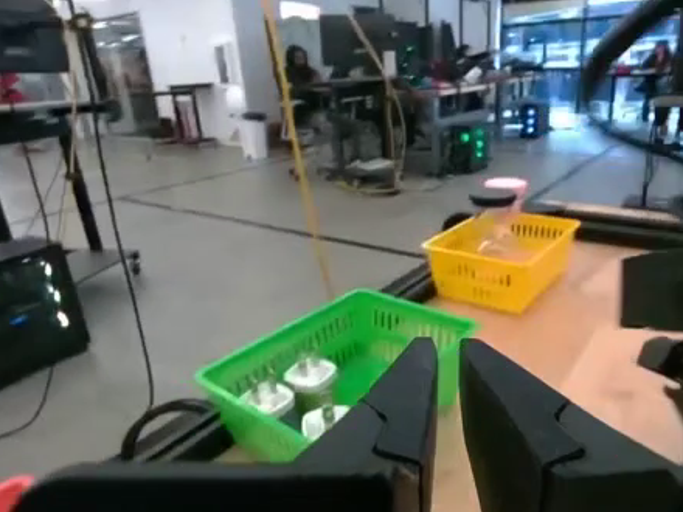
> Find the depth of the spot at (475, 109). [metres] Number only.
4.78
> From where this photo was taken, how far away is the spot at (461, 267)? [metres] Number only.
0.47
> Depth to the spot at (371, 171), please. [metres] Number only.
4.19
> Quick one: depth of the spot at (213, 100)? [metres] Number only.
6.15
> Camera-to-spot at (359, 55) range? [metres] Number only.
4.22
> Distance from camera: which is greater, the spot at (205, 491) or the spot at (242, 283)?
spot at (242, 283)
